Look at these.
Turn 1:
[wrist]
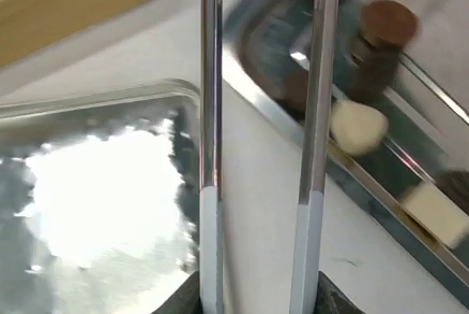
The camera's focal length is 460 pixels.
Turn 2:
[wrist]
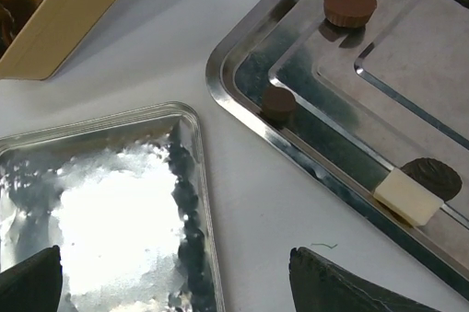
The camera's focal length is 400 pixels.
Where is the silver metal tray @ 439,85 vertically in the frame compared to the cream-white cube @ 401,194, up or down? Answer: Up
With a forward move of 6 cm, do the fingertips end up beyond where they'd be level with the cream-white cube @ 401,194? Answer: No
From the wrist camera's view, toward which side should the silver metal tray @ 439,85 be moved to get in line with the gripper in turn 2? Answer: Left
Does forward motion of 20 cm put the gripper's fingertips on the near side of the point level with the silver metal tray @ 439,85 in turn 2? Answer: No
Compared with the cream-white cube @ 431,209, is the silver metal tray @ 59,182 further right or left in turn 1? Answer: Left
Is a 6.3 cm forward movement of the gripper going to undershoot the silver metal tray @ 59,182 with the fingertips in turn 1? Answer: Yes
